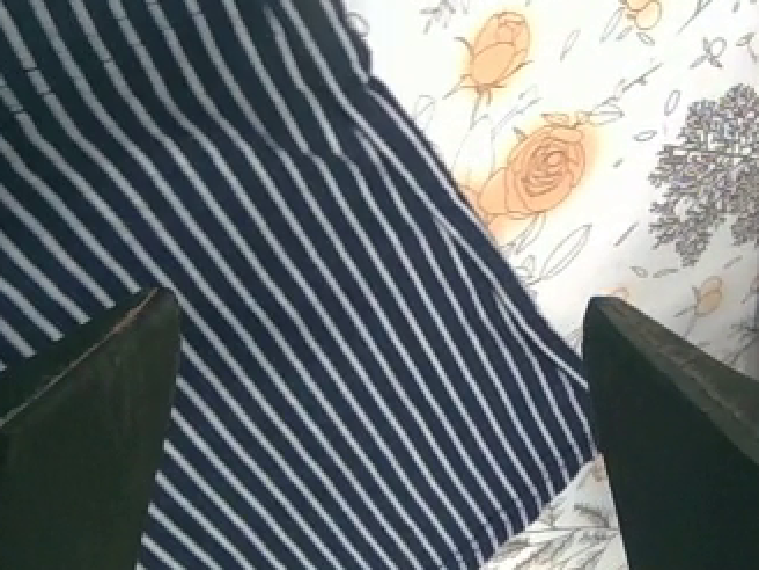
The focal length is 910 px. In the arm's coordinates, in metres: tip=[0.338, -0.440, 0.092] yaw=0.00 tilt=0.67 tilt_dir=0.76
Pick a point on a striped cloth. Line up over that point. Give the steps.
Striped cloth: pixel (144, 103)
Going straight down, the gripper lands at: (233, 173)
Offset right in the picture ≈ -0.018 m
Offset up in the picture ≈ 0.020 m
Picture right, in the arm's axes = (cos(yaw), sin(yaw)) = (cos(0.00), sin(0.00)) = (1.000, 0.000)
Picture up, in the arm's axes = (-sin(yaw), cos(yaw)) = (0.000, 1.000)
Move = offset right × picture right + offset up × picture up = -0.018 × (1.000, 0.000) + 0.020 × (0.000, 1.000) = (-0.018, 0.020) m
Target = tip + move = (0.338, -0.440) + (-0.018, 0.020) = (0.320, -0.420) m
Length of the move = √((-0.018)² + 0.020²) = 0.027 m
Lined up before moving (within 0.02 m)? 0.027 ≥ 0.02, so no
